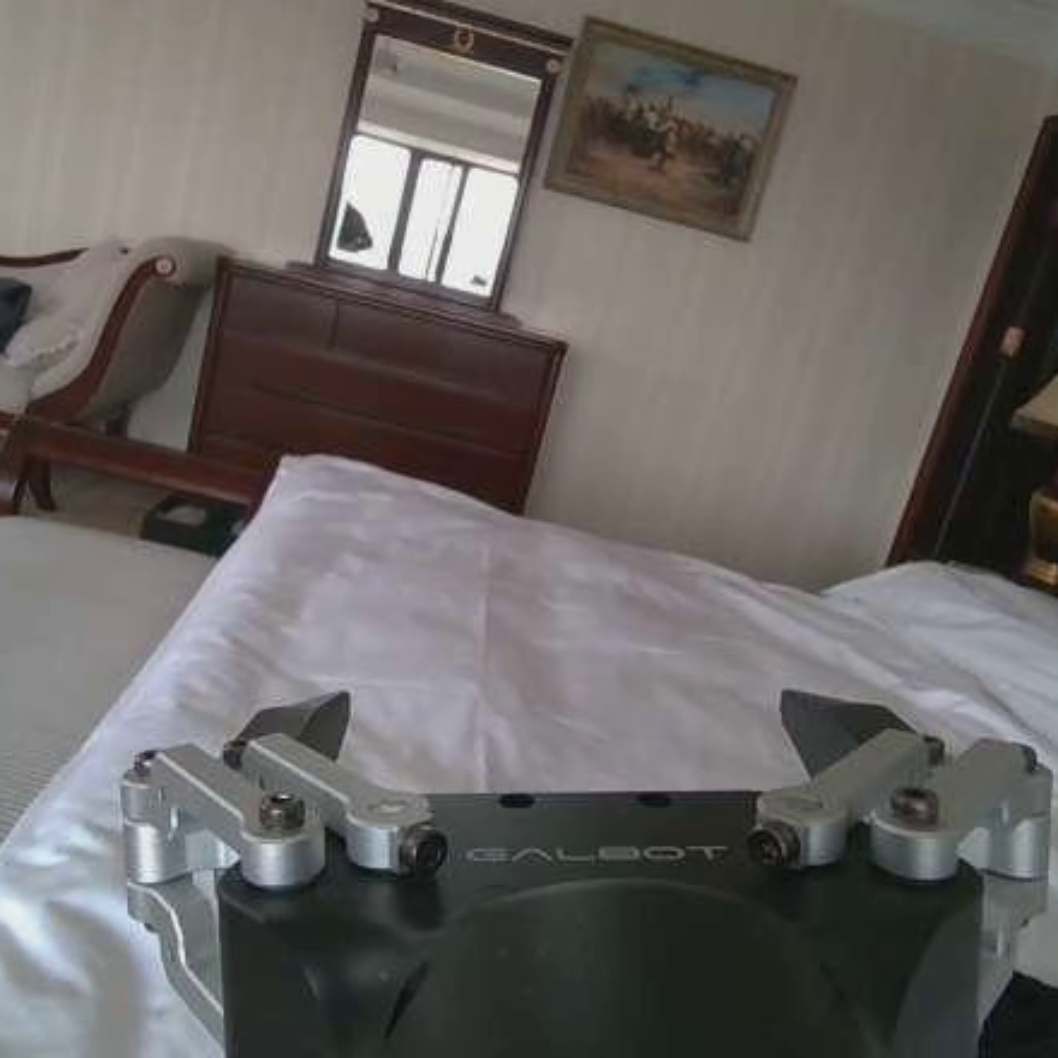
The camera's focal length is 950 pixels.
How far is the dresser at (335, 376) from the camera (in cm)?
311.1
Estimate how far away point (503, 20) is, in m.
3.256
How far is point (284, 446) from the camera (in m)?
3.169
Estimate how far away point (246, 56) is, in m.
3.320
